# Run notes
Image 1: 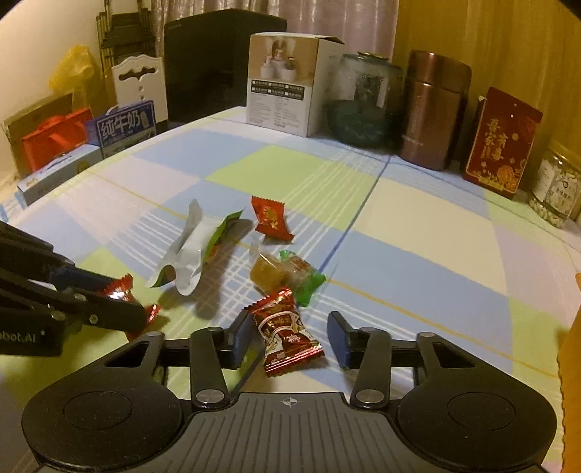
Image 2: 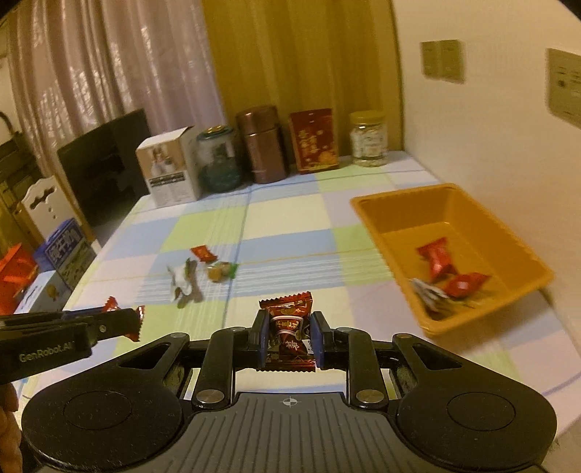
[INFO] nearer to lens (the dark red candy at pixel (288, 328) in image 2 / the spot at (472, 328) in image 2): dark red candy at pixel (288, 328) in image 2
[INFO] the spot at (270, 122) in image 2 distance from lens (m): 0.635
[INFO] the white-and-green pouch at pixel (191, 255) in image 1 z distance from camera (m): 0.178
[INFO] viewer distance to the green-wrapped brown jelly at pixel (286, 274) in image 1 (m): 0.177
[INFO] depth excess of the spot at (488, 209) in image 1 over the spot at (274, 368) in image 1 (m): 0.184
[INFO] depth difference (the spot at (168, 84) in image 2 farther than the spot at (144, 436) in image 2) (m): 1.284
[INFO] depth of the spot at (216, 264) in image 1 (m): 0.204
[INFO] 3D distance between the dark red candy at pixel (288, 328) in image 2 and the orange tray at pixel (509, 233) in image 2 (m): 0.361
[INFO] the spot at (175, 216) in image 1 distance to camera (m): 0.248
